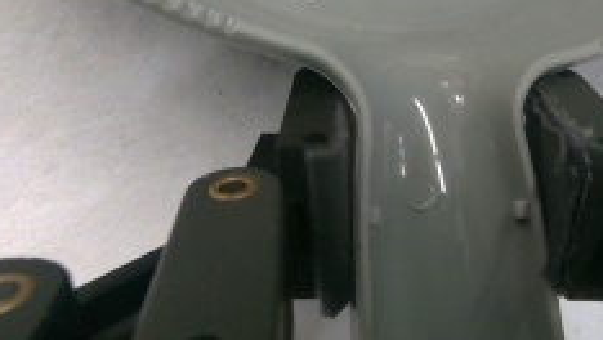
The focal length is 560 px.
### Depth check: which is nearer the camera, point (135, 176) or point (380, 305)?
Point (380, 305).

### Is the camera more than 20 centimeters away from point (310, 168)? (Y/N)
N.

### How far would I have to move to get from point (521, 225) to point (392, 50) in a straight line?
4.2 centimeters.

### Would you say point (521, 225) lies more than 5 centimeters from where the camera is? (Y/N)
Y.

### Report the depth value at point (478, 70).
9.8 centimeters.

